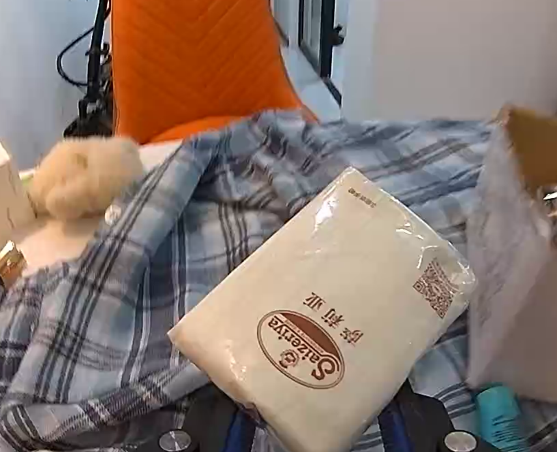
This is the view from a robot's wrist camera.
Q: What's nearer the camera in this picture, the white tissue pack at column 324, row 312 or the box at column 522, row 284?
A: the white tissue pack
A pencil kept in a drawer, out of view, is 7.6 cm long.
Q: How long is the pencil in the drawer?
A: 7.6 cm
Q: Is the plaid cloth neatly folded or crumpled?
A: Crumpled
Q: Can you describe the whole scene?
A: A white packet with brown printing is held up close to the camera, in front of a crumpled blue and grey plaid cloth. A fluffy cream-coloured item sits to the left, and an open box and a teal item are on the right. Behind them is an orange chair near a pale wall.
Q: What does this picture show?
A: A gripper holds a white plastic-wrapped packet with a Saizeriya logo above a rumpled plaid cloth, with an orange chair behind it.
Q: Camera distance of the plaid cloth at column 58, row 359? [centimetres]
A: 17.0 centimetres
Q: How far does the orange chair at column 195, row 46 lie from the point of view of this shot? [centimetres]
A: 89.4 centimetres
